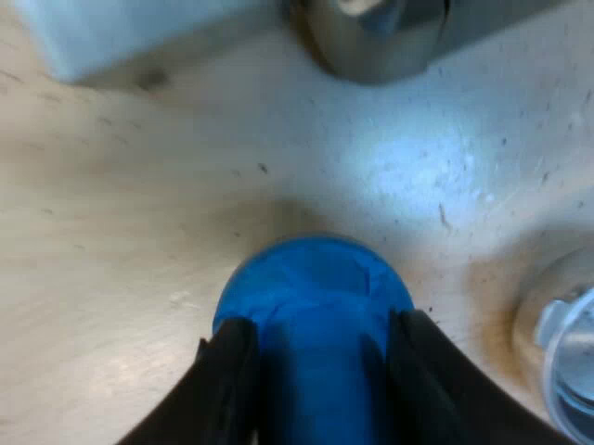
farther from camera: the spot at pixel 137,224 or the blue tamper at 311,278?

spot at pixel 137,224

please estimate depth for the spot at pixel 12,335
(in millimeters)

182

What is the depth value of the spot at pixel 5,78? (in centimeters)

16.0

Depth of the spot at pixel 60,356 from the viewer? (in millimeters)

184

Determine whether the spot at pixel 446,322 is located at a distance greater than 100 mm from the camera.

yes

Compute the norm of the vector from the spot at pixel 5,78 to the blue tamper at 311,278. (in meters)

0.107

